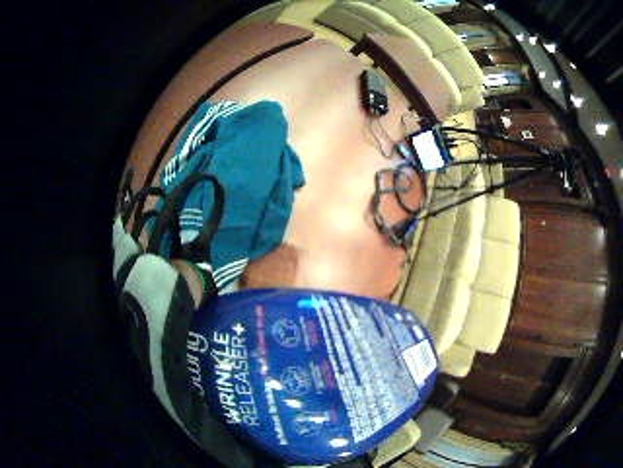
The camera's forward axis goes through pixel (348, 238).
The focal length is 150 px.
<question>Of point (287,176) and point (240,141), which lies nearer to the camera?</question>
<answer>point (240,141)</answer>
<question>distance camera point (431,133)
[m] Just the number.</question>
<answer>0.378</answer>
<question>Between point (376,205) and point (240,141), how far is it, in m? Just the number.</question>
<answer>0.305</answer>
